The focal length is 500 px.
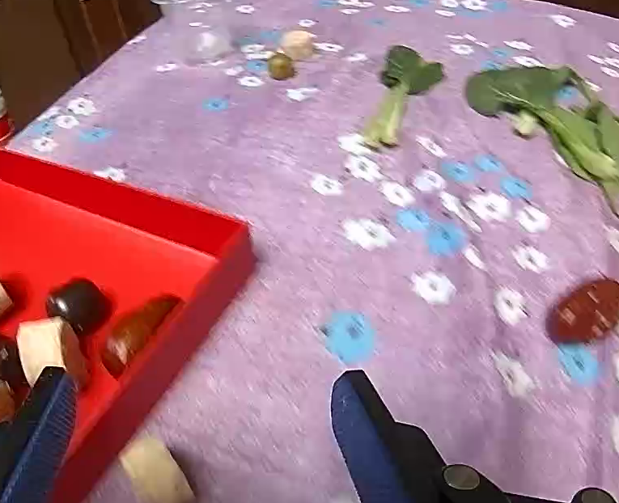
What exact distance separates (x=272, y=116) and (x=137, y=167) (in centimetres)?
10.9

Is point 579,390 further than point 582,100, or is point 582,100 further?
point 582,100

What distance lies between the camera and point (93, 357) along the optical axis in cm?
21.8

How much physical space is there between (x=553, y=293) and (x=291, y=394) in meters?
0.143

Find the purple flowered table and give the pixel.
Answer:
(452,190)

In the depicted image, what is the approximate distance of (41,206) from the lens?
29.6 cm

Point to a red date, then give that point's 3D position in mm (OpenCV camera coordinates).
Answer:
(587,310), at (131, 26, 203)

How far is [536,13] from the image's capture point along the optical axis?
51.2cm

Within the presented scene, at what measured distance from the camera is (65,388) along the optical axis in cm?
9.8

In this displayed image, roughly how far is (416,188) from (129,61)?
0.336 meters

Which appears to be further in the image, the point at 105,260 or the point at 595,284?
the point at 105,260

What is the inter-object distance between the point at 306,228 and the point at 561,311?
5.71 inches

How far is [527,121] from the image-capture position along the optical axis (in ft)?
1.093

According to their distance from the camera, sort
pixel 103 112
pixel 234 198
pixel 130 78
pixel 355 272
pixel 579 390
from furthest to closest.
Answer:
pixel 130 78, pixel 103 112, pixel 234 198, pixel 355 272, pixel 579 390

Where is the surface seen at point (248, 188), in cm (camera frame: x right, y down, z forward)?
(-3.8, -3.9, 30.8)

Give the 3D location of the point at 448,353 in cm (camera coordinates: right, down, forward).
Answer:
(6.4, 4.5, 21.7)

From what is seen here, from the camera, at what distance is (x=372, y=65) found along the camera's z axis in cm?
42.2

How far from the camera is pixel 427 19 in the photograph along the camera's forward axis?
506 millimetres

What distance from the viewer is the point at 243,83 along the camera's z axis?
0.416m
